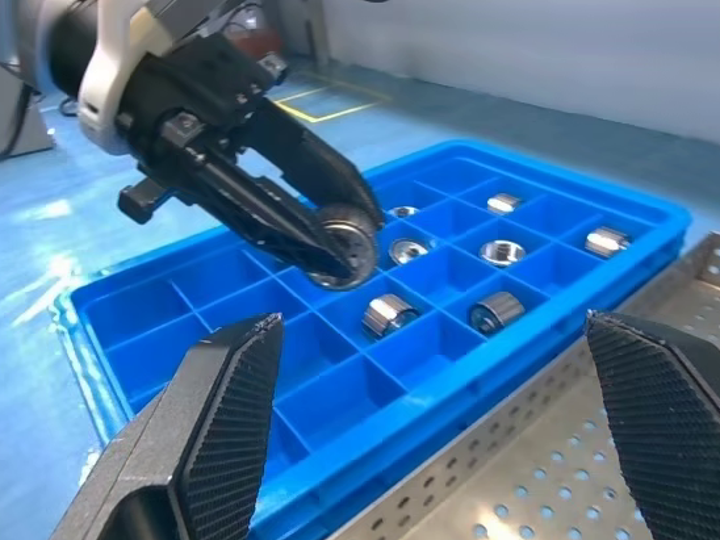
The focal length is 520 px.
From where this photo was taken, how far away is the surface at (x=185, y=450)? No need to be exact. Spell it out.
Sixty-four millimetres
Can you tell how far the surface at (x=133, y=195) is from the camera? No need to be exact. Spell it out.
Two hundred eighteen millimetres
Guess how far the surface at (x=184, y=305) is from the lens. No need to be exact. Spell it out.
Three hundred sixty-eight millimetres
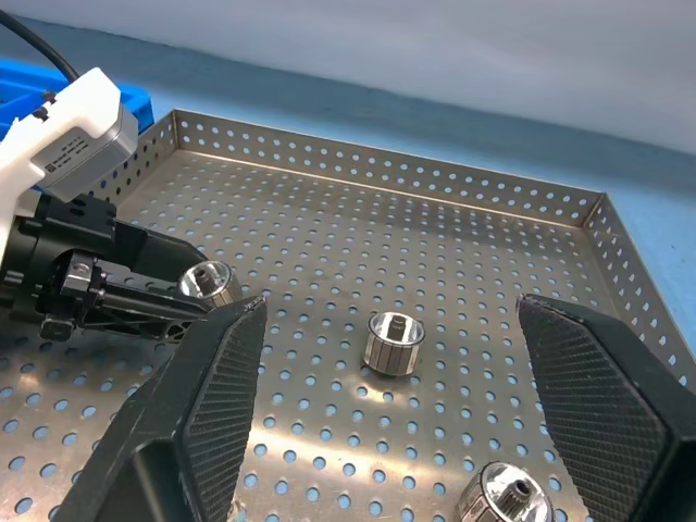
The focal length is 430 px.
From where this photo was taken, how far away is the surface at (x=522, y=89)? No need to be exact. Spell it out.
Five hundred sixty-four millimetres
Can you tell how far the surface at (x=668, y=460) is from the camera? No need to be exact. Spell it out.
Fifty-nine millimetres
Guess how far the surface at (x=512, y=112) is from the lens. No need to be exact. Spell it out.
Five hundred eighty-four millimetres
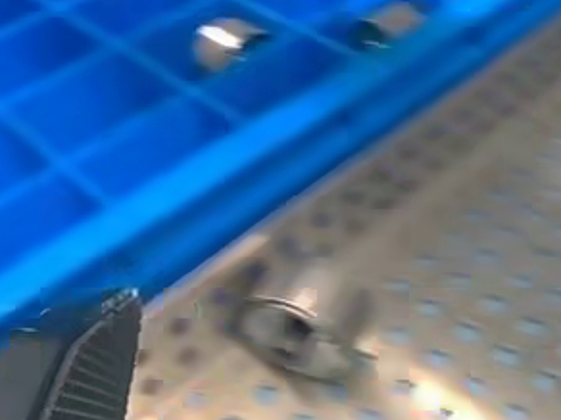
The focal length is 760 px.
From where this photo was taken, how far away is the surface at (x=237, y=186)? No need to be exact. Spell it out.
Two hundred thirty-five millimetres
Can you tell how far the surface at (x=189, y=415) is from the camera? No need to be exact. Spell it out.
Two hundred thirty-two millimetres
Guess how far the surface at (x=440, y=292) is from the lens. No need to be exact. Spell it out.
Two hundred sixty millimetres
